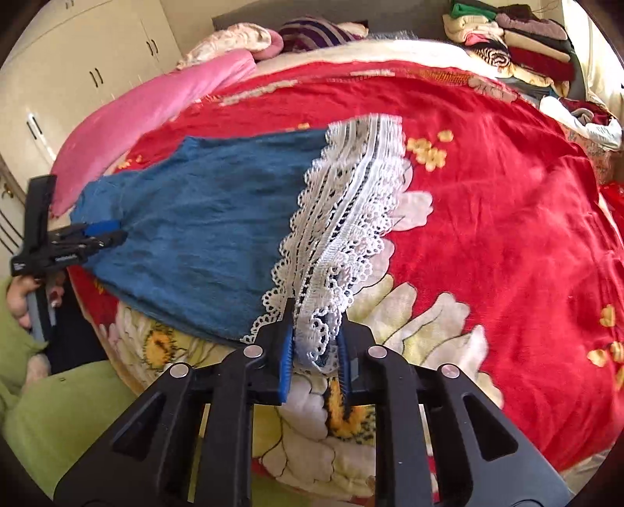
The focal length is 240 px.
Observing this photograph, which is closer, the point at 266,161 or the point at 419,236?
the point at 419,236

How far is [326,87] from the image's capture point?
14.45 inches

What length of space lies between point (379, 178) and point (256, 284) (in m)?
0.11

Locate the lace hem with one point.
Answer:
(343, 218)

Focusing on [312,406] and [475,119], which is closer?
[312,406]

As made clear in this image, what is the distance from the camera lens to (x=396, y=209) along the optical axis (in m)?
0.16

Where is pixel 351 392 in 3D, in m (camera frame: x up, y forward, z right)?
(-0.044, 0.064, 0.012)

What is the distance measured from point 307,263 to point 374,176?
0.08 meters

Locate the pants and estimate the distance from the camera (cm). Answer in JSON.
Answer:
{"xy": [195, 218], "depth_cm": 19.5}

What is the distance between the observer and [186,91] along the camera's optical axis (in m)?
0.68

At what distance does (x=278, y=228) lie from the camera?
0.17 meters

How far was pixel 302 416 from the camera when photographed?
0.10m

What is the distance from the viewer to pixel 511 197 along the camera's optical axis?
0.470 ft

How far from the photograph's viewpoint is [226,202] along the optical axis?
199 mm

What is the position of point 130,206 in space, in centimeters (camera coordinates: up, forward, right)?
(5.6, 25.2, -24.3)

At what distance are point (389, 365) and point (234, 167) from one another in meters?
0.22

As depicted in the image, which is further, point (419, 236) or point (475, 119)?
point (475, 119)

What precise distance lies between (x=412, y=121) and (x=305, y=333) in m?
0.24

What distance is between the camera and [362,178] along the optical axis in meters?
0.16
